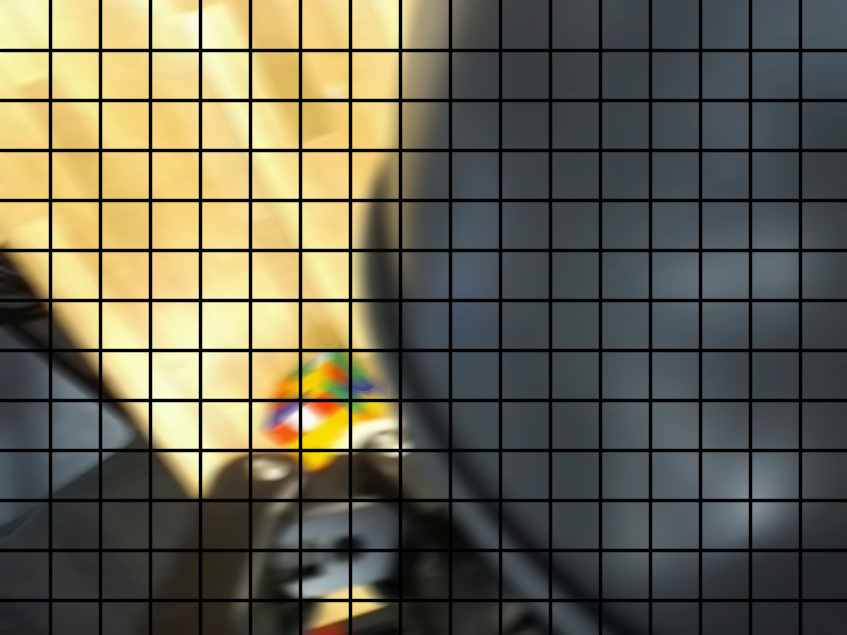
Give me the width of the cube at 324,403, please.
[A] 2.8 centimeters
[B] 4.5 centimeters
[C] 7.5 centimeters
[C] 7.5 centimeters
